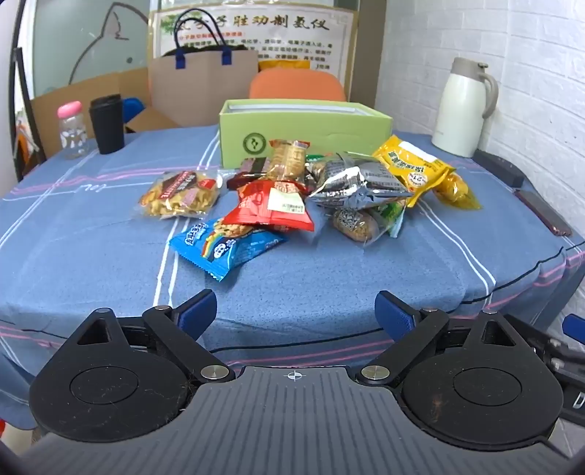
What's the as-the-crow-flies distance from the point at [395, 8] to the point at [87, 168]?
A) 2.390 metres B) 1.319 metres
B)
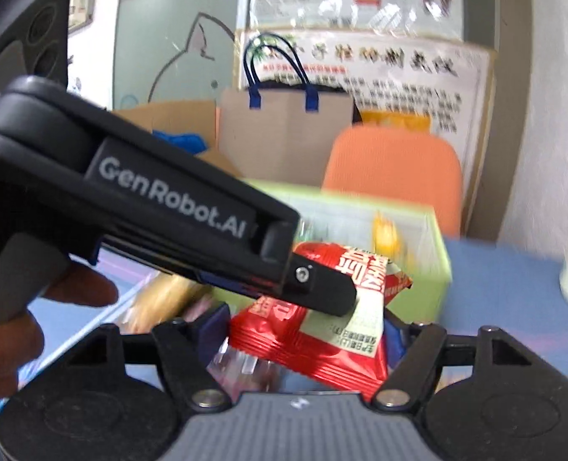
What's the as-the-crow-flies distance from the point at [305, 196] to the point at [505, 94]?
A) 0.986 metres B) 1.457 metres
A)
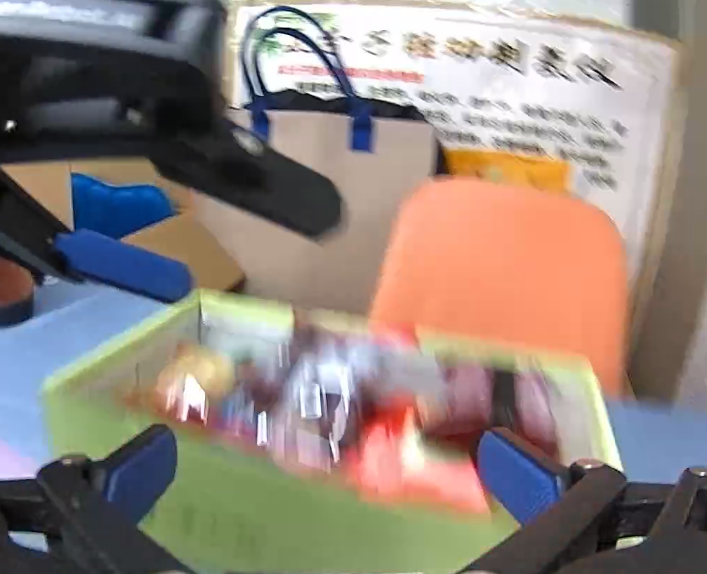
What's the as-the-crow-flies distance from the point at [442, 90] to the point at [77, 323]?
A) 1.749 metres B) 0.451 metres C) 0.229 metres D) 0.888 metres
D)
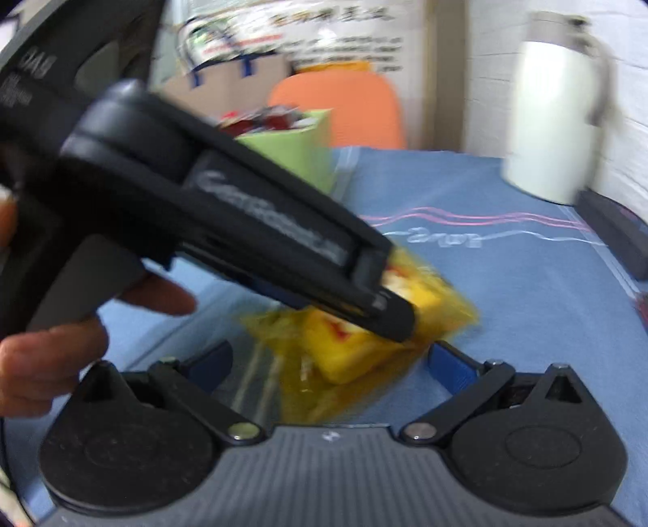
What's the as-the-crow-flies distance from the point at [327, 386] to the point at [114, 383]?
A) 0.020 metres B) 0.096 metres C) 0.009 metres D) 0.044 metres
B)
